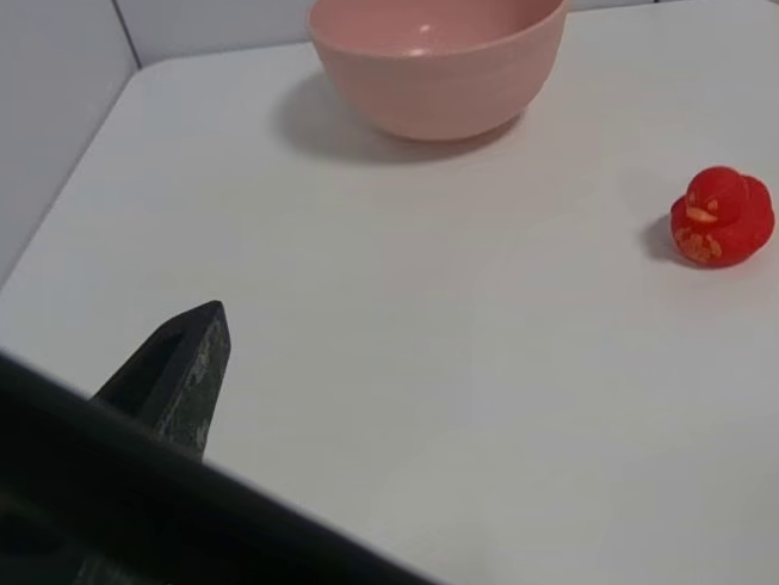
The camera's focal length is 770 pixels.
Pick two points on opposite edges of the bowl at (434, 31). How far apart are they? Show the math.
Real size ≈ 13.1 cm
Opposite edges: (315, 47), (557, 47)
Size in pixels = 557 - 315 = 242 px
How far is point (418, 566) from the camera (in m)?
0.265
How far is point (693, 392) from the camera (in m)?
0.304
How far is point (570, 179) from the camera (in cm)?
42.1
